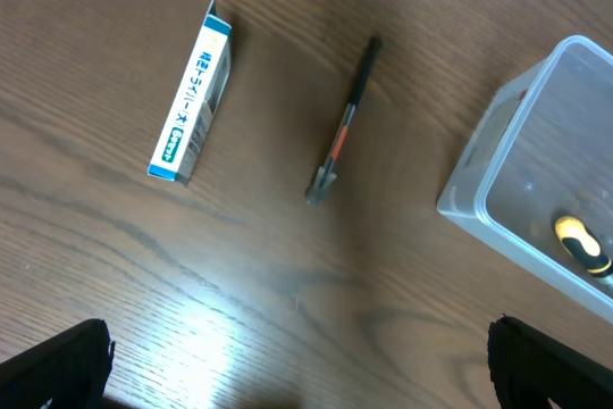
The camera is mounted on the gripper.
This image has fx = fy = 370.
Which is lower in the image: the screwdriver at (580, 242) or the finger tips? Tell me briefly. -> In the image, the finger tips appear lower than the screwdriver at (580, 242).
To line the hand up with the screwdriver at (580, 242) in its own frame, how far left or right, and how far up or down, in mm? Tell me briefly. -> Go 289mm right and 134mm down.
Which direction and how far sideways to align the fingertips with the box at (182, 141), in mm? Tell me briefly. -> About 98mm left, I think.
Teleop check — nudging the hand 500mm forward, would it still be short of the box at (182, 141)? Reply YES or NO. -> NO.
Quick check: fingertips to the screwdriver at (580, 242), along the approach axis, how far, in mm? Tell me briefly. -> Looks like 261mm.
